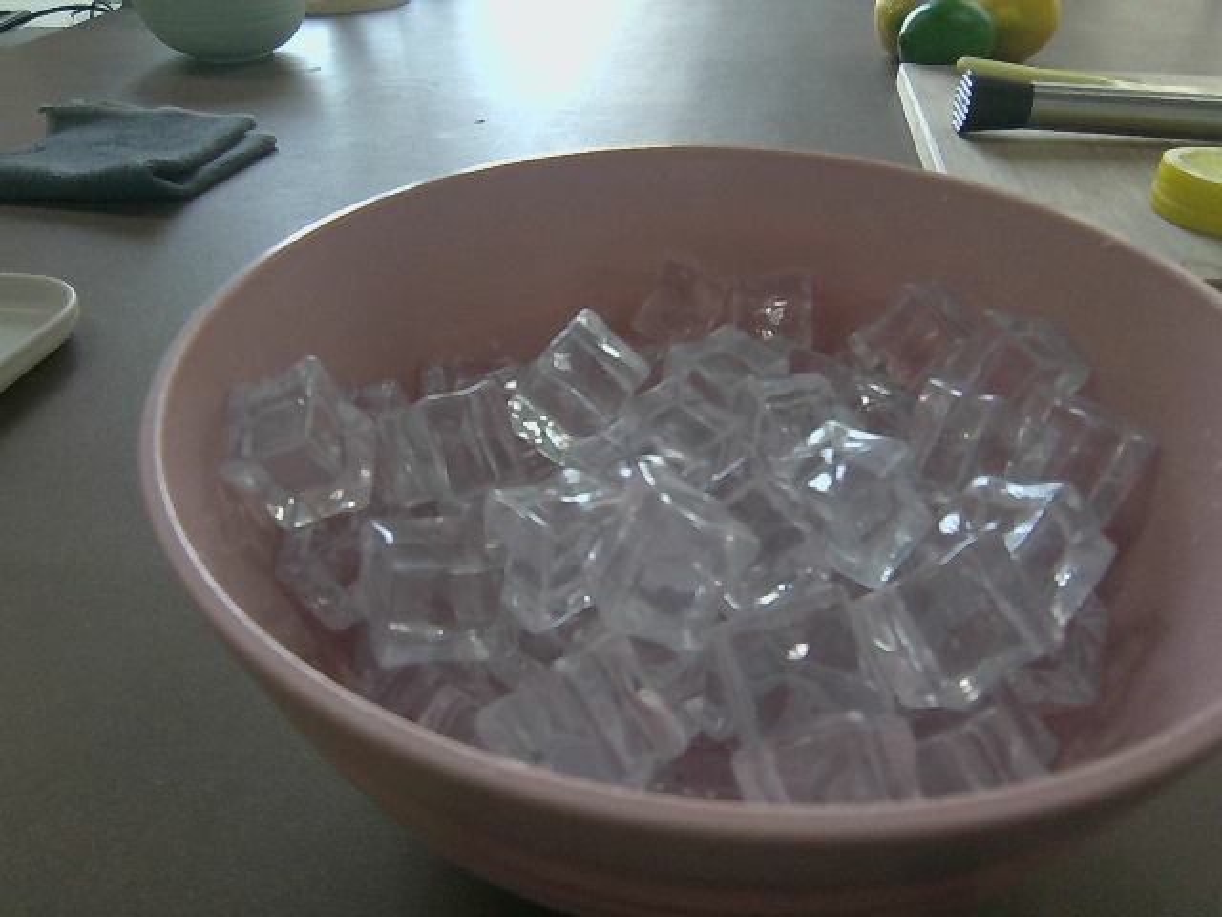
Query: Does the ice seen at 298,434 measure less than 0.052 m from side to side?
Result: yes
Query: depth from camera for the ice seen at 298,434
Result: about 17.6 cm
